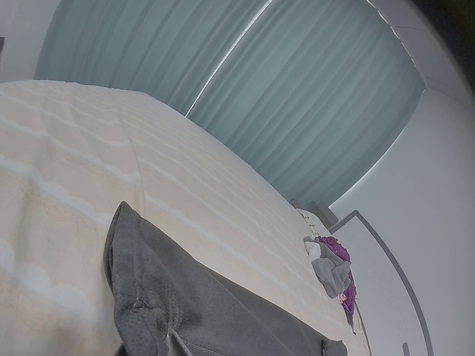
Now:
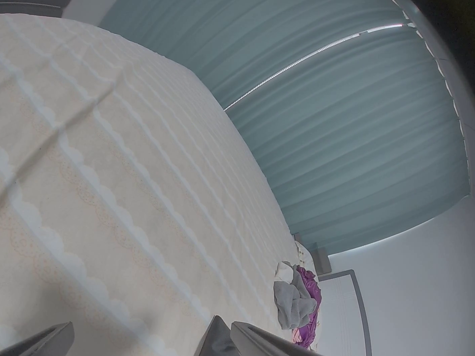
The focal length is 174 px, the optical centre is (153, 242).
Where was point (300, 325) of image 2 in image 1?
[344, 288]
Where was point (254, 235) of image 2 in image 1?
[283, 233]
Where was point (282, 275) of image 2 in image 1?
[313, 254]
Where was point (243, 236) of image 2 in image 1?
[280, 241]
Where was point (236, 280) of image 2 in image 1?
[297, 286]
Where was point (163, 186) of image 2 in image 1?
[230, 242]
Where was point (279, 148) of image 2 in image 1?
[249, 130]
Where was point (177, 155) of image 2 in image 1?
[214, 198]
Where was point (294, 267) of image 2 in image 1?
[317, 240]
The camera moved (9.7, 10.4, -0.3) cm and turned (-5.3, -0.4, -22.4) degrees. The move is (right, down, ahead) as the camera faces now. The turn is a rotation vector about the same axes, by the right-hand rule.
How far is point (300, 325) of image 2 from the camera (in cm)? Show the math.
Same point in image 1: (344, 288)
Lens distortion: too large to triangulate
Depth ≈ 43.0 cm
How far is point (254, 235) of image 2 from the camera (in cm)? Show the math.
Same point in image 1: (283, 233)
Lens distortion: too large to triangulate
Depth ≈ 45.7 cm
